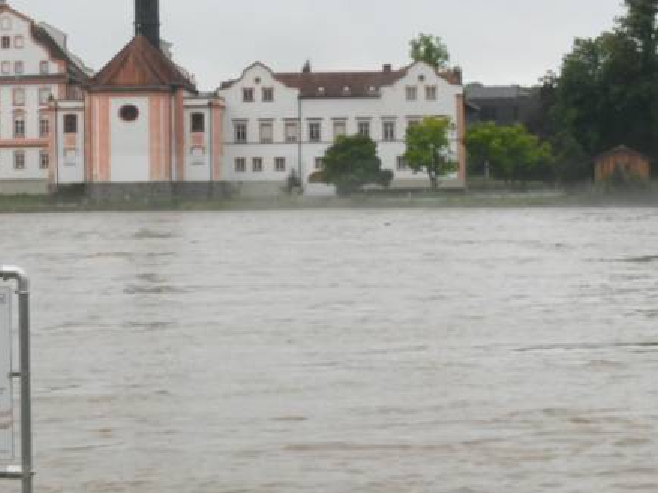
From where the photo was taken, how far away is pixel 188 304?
25.8 meters

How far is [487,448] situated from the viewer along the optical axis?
1164 cm

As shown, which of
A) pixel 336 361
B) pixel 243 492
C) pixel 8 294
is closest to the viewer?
pixel 8 294

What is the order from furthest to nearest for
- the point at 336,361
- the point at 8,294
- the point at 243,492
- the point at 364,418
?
the point at 336,361
the point at 364,418
the point at 243,492
the point at 8,294

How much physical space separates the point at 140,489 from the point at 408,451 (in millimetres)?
2072

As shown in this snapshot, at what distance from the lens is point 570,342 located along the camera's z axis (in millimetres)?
19083

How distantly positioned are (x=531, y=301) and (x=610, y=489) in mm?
15625

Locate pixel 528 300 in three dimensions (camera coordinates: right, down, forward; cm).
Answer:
(298, 81, 2594)

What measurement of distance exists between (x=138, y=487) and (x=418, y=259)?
1132 inches

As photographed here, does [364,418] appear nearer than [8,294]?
No

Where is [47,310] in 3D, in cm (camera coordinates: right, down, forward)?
(-415, 95, 2503)

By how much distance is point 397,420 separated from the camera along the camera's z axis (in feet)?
42.7

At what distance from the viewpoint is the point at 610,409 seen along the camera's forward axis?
1341cm

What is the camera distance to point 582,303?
82.4ft

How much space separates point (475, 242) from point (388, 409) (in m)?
35.1

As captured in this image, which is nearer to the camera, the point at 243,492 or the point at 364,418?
the point at 243,492

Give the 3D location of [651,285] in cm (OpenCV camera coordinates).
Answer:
(531, 64, 2866)

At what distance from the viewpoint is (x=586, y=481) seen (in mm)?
10339

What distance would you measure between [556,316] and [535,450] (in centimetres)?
1130

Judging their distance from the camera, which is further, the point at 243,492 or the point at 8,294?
the point at 243,492

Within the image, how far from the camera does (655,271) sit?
3273 cm

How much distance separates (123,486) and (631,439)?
361 centimetres

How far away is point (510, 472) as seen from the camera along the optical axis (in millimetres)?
10683
